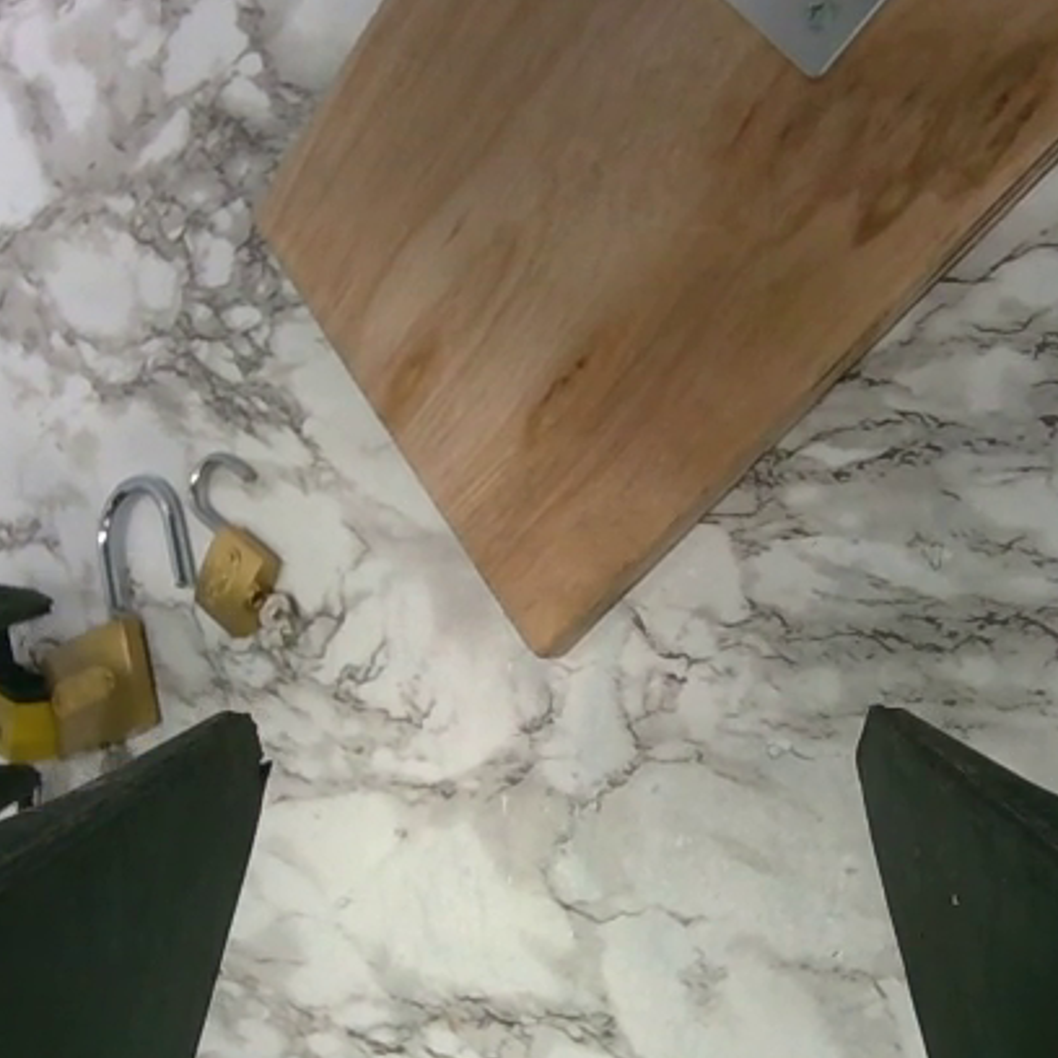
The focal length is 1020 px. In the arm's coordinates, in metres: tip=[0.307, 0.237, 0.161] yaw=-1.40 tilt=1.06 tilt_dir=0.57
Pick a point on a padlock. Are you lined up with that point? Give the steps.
Padlock: pixel (239, 566)
Spot straight below the gripper: (892, 697)
Error right in the image ~ -0.257 m
Error up in the image ~ 0.050 m
Image right, in the arm's axes = (cos(yaw), sin(yaw)) = (cos(-1.40), sin(-1.40)) = (0.170, -0.985)
Image up, in the arm's axes = (-sin(yaw), cos(yaw)) = (0.985, 0.170)
Move = error right * image right + error up * image up = -0.257 * (0.170, -0.985) + 0.050 * (0.985, 0.170) = (0.006, 0.262) m
New position = tip + move = (0.307, 0.237) + (0.006, 0.262) = (0.313, 0.499) m
Distance to move = sqrt(0.006**2 + 0.262**2) = 0.262 m
Lined up (within 0.02 m)? 0.262 >= 0.02, so no
